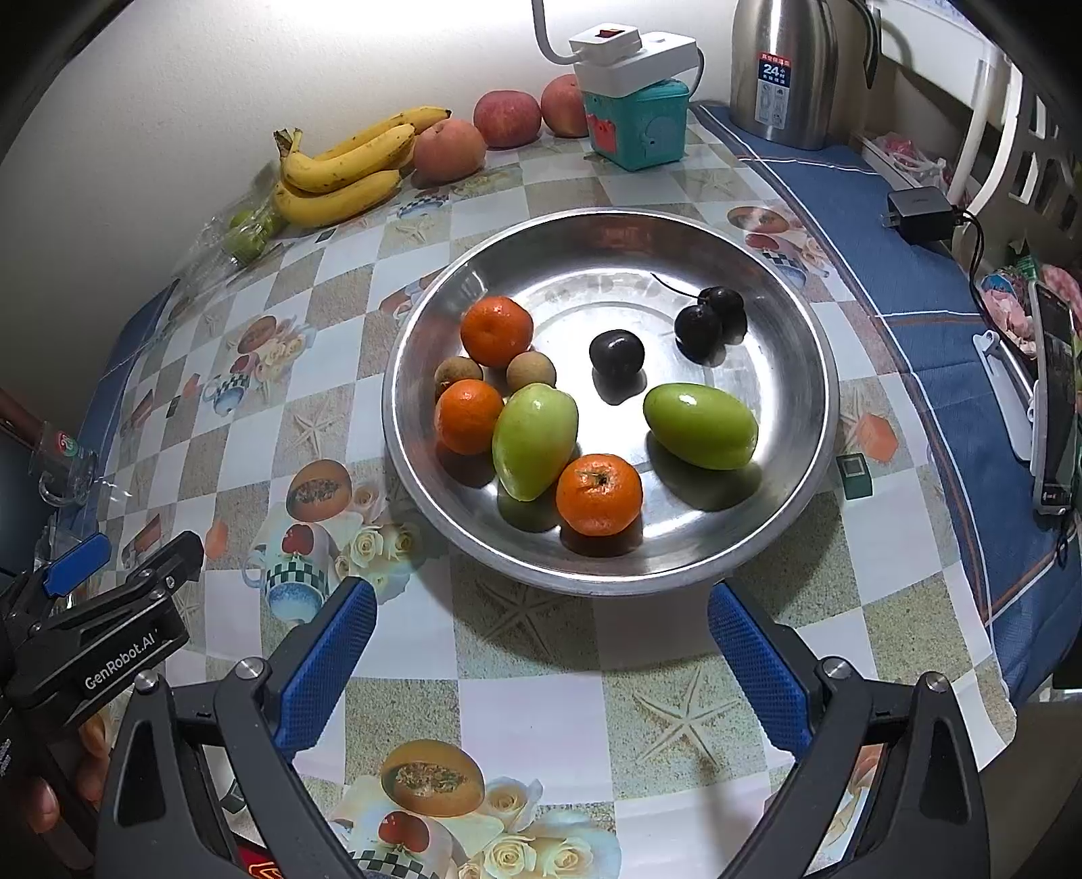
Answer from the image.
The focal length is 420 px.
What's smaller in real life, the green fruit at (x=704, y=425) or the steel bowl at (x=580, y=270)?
the green fruit
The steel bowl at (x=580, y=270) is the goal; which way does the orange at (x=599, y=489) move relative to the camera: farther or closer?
farther
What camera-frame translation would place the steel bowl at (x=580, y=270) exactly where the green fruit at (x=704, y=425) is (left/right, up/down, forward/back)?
right: 44 millimeters / down: 111 millimeters / back: 82 millimeters
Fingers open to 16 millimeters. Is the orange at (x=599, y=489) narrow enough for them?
no
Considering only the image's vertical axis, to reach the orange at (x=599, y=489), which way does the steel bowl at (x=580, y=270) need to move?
down
